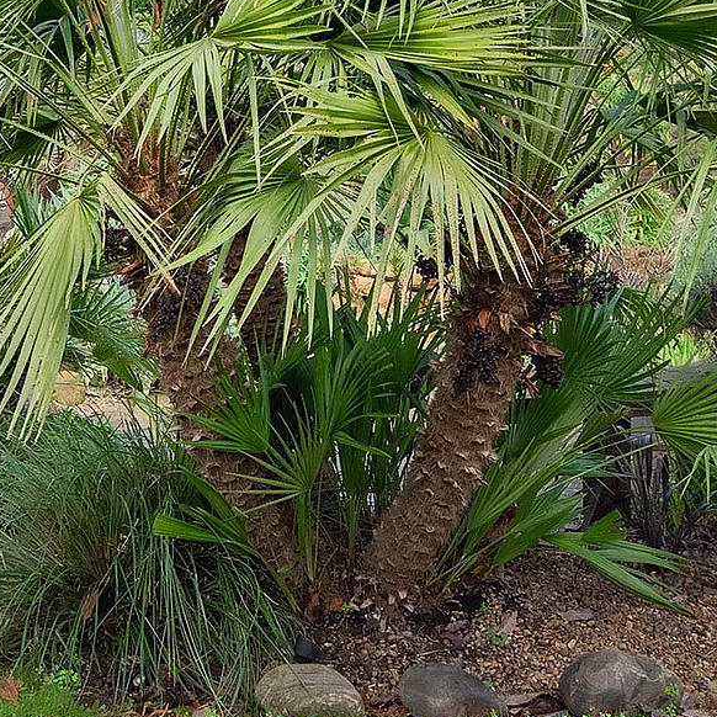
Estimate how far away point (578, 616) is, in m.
4.414
